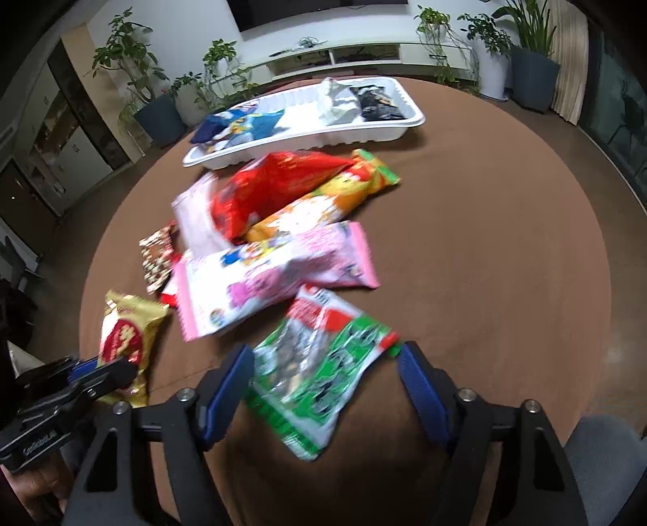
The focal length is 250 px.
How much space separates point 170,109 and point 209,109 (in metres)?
0.441

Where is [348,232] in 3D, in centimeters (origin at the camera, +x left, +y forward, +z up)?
(-1.4, 14.2, 2.8)

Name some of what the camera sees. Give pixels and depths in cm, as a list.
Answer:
- white tray (307, 140): 22.7 cm
- bench (485, 263): 13.4 cm
- green packet (319, 376): 11.1 cm
- pink packet (274, 275): 12.2 cm

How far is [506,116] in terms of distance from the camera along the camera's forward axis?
23.1 centimetres

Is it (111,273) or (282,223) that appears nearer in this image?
(282,223)

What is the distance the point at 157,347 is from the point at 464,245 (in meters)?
0.234

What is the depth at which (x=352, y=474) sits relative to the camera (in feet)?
0.305

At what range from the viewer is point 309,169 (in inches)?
6.45

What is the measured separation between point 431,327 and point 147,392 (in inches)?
7.86

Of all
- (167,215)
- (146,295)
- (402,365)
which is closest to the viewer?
(402,365)

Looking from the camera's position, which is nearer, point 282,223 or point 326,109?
point 282,223

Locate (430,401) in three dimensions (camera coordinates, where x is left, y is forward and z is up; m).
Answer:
(-0.037, 0.073, -0.042)

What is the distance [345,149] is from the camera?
0.229 meters

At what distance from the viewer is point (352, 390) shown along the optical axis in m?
0.108

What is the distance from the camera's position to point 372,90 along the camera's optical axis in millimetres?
231

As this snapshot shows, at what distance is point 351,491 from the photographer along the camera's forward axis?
8.8 centimetres

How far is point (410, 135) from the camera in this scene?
0.223 m

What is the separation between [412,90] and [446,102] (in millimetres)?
77
